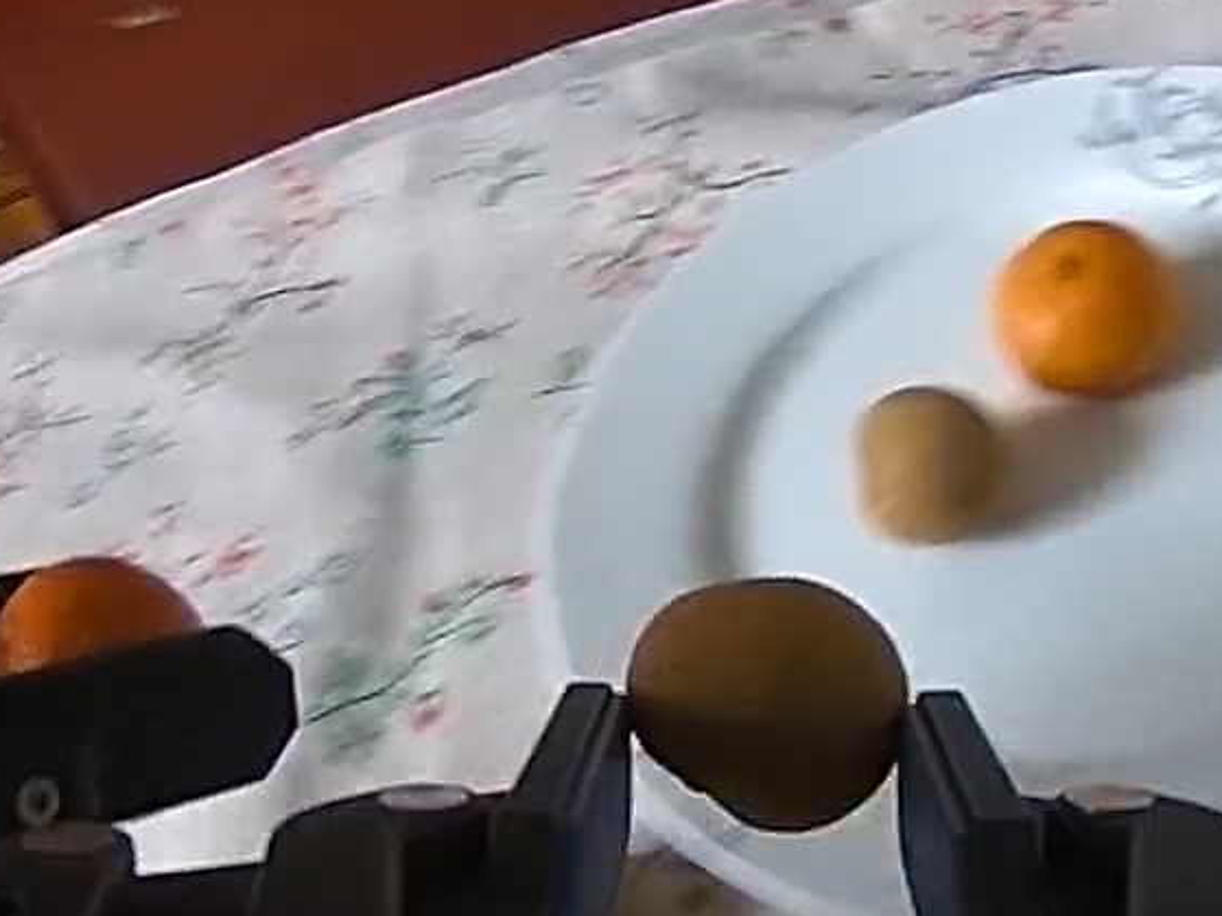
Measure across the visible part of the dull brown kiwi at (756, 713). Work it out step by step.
True size ≈ 2.2 cm
Endpoints: (704, 793), (837, 593)
Size in pixels = √((837 - 704)² + (793 - 593)²) = 240 px
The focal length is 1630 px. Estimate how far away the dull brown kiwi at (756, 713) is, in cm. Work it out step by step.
Depth = focal length × true size / size in pixels = 1630 × 2.2 / 240 = 14.9 cm
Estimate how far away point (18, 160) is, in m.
0.466
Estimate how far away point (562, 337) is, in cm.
37.8
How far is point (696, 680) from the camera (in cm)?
14.3
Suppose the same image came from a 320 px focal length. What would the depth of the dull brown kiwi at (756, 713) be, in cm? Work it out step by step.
Depth = focal length × true size / size in pixels = 320 × 2.2 / 240 = 2.9 cm
